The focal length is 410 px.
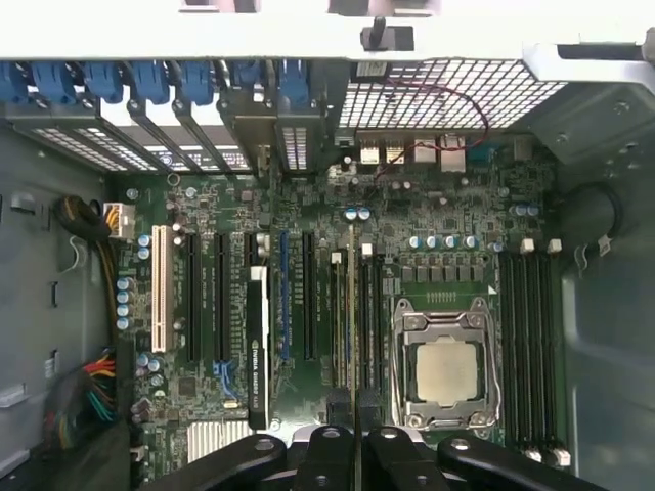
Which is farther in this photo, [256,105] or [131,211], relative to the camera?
[131,211]

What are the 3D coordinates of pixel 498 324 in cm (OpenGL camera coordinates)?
(12.7, -5.4, -29.6)

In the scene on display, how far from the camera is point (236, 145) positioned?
0.227m

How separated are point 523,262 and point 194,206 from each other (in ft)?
0.794

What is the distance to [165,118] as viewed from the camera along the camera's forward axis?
191mm

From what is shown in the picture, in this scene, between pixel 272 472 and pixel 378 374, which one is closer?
pixel 272 472

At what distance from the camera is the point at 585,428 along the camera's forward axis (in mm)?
279

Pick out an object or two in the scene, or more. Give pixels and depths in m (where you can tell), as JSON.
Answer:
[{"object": "CPU socket", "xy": [442, 371], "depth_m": 0.285}, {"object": "ram", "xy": [353, 339]}]

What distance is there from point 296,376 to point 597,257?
21.9 cm

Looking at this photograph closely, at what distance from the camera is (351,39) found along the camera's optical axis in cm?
14.6

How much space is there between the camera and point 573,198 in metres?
0.283

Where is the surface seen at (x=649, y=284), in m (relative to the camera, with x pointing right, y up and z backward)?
(0.184, -0.019, -0.227)

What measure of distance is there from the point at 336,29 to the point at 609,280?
23.2 centimetres

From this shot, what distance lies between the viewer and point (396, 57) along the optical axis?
0.147 m

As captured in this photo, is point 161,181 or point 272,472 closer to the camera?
point 272,472

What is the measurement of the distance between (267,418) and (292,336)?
0.077m

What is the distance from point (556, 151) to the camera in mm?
251

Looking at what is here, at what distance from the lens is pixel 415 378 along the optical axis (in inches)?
11.27
